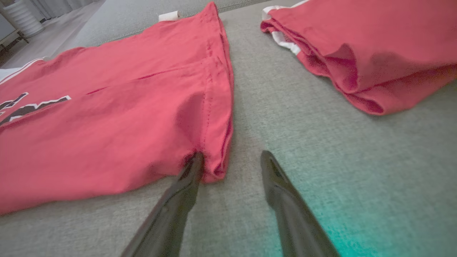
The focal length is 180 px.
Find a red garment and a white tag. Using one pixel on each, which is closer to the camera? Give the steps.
Red garment: at (141, 87), depth ~ 14.3 cm
White tag: at (172, 16), depth ~ 23.0 cm
Compare the depths: 14.3 < 23.0
Answer: red garment
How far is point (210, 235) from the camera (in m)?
0.082
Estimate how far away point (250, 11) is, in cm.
23.4
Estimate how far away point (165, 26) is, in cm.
21.8
